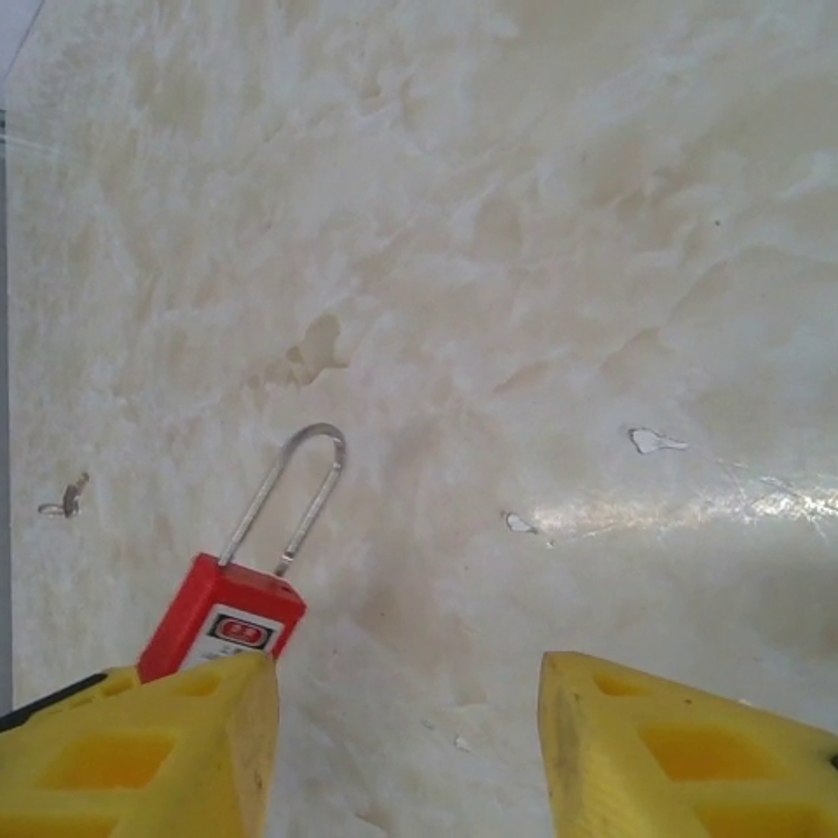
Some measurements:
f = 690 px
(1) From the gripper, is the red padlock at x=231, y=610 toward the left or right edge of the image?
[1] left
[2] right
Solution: 1
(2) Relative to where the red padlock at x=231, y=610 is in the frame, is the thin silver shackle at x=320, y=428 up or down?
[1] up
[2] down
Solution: 1
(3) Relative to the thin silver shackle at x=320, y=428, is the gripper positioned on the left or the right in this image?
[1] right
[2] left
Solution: 1
